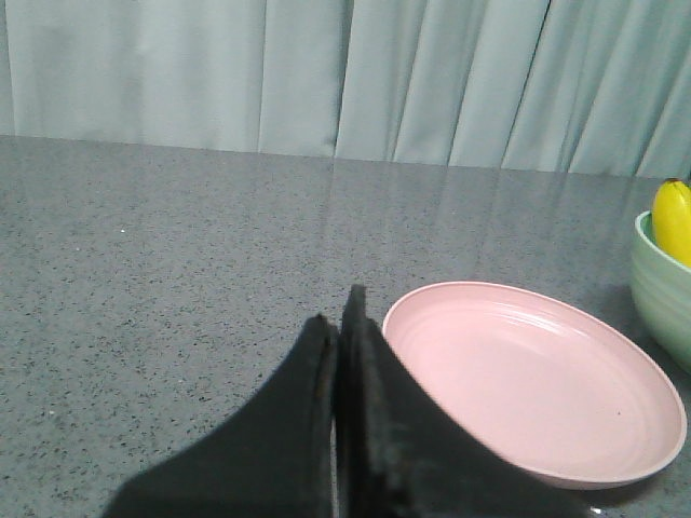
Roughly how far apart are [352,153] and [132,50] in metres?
0.332

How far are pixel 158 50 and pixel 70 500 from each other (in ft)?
1.940

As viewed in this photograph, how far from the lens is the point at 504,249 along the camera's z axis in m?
0.579

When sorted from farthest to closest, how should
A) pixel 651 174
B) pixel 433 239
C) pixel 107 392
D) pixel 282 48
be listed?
pixel 651 174
pixel 282 48
pixel 433 239
pixel 107 392

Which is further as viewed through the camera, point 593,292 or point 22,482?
point 593,292

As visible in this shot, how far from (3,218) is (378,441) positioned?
0.538 meters

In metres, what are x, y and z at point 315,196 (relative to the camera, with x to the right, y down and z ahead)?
(-0.038, -0.047, 0.652)

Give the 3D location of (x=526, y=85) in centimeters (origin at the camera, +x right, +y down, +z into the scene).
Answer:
(28.0, -23.3, 83.0)

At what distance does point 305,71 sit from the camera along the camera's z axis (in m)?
0.743

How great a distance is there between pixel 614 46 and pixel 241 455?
928 millimetres

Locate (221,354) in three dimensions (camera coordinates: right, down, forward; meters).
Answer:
(-0.085, 0.081, 0.362)

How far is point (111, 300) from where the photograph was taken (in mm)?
402

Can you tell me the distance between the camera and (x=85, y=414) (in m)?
0.301

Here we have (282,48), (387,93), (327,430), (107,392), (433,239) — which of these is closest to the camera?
(327,430)

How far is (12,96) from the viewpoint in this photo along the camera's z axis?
0.687 metres

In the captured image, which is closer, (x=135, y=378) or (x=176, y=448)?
(x=176, y=448)

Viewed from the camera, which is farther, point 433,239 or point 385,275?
point 433,239

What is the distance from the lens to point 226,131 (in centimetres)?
76.4

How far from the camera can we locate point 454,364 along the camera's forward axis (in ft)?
1.232

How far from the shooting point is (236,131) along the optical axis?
2.513ft

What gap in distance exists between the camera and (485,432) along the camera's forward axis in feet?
1.051

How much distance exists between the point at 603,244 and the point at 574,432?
359mm

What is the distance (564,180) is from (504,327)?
518 mm
